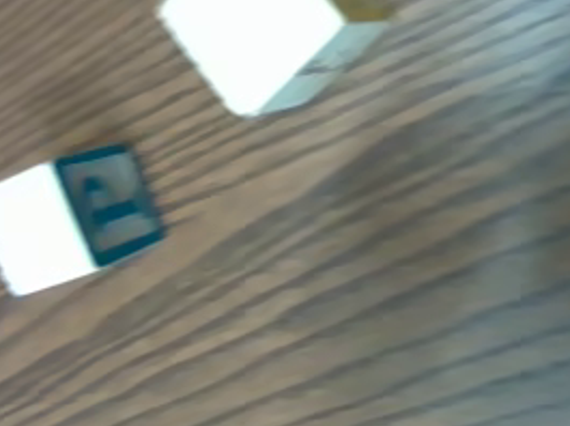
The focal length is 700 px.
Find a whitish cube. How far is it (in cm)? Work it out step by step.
Pixel: (69, 216)
Edges: (46, 164), (89, 272)
Size in pixels = sqrt((89 - 46)^2 + (272 - 164)^2) = 116 px
Actual size ≈ 2.8 cm
Depth = focal length * actual size / size in pixels = 700 * 2.8 / 116 = 16.9 cm
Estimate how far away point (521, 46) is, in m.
0.147
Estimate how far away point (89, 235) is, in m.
0.171
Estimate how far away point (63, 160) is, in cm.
17.0
